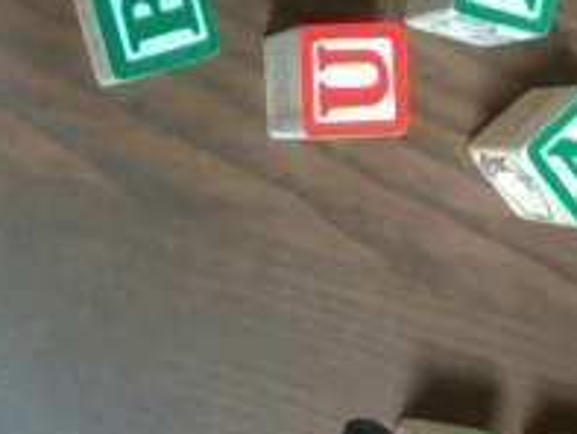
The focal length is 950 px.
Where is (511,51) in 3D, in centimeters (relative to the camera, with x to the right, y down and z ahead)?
(6.7, -5.2, 31.1)

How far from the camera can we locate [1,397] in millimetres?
267

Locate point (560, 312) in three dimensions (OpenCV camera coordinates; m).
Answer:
(0.082, 0.029, 0.324)

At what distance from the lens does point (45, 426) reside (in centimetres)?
27.2

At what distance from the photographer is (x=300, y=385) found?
297 millimetres

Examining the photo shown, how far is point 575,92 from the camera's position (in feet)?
0.948

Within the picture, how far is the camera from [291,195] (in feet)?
0.954

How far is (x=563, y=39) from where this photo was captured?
317 millimetres

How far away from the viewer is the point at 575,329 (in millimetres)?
326

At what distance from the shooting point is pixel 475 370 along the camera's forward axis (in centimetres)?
31.6

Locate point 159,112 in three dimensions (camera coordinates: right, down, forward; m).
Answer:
(-0.038, -0.030, 0.275)

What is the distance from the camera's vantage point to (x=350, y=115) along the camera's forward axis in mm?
262

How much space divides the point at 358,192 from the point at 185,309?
6.3 centimetres

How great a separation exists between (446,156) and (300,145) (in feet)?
0.154
